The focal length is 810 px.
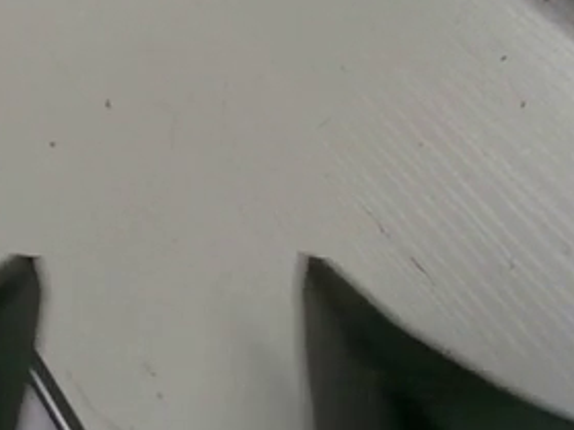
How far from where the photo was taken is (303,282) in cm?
29.7

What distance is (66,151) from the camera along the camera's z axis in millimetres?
351

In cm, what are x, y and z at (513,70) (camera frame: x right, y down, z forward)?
(7.3, -4.7, 27.1)

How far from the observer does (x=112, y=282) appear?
33.8 centimetres

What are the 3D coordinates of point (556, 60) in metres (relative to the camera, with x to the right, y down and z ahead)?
(0.086, -0.049, 0.265)

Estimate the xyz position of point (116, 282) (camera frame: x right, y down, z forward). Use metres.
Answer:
(-0.072, 0.029, 0.336)

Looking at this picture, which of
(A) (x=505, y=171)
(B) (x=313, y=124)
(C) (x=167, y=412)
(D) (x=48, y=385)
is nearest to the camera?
(A) (x=505, y=171)

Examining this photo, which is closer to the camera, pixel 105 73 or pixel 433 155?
pixel 433 155

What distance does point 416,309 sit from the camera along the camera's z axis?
282 mm

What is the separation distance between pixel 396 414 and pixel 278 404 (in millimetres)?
224

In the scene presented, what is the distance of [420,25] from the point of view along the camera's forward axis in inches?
11.19

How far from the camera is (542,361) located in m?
0.264

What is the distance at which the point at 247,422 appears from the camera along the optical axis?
30.8 cm

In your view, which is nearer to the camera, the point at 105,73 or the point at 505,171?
the point at 505,171

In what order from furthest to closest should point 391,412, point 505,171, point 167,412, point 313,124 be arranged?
point 167,412 → point 313,124 → point 505,171 → point 391,412

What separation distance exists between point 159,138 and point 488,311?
0.479 feet

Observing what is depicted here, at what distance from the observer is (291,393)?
30.0 centimetres

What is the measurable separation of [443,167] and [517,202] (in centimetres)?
2.7

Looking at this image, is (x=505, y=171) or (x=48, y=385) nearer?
(x=505, y=171)

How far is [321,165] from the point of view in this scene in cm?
29.9

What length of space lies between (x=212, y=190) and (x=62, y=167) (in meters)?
0.079

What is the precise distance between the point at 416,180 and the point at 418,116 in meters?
0.022

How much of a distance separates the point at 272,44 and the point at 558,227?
0.123m
